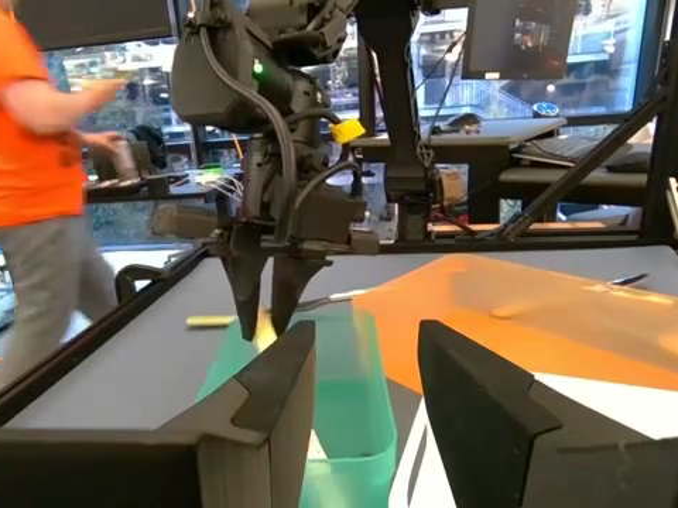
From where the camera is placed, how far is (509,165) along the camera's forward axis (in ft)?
3.56

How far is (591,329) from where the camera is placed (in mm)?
456

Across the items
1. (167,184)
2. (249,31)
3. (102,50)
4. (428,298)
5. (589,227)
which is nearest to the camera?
(249,31)

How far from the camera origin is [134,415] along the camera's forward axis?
383 millimetres

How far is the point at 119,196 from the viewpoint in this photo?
211.2 centimetres

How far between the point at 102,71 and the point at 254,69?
3.72 m

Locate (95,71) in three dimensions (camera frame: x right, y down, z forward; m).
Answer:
(-1.816, -1.363, 3.336)

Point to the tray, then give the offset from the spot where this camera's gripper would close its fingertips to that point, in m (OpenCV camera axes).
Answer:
(334, 409), offset (-0.011, 0.108, 0.266)

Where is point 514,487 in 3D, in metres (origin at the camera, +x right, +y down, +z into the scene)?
(0.024, 0.032, 0.063)

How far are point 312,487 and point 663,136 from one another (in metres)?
0.70

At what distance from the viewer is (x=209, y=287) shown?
660 millimetres

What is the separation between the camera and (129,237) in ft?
11.33

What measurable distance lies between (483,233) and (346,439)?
0.51 meters

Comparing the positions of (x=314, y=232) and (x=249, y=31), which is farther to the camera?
(x=314, y=232)

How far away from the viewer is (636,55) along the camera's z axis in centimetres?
320.1

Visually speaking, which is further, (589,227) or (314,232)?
(589,227)

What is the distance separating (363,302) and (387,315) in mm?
42

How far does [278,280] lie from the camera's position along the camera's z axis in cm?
36.9
